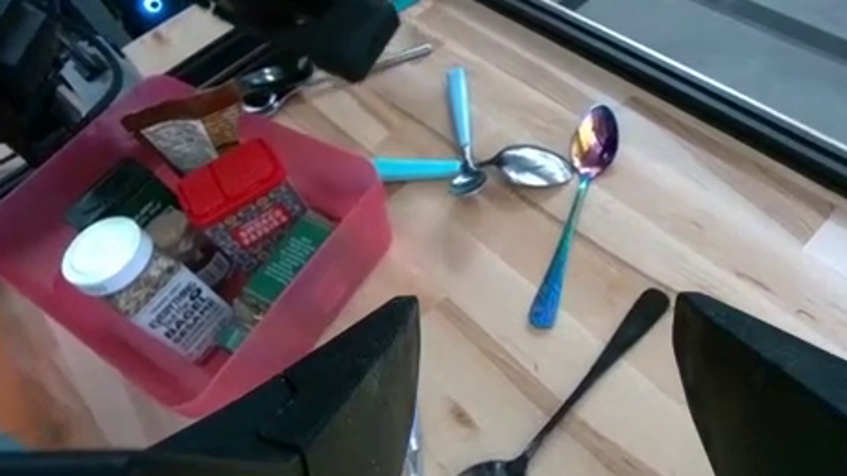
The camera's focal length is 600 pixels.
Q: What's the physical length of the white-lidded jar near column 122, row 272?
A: Somewhere around 9.8cm.
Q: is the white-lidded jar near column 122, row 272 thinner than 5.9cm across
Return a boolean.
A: true
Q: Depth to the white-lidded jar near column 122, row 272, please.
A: 32.1cm, roughly.
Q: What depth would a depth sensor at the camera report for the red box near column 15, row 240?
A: It's about 43.6cm away.
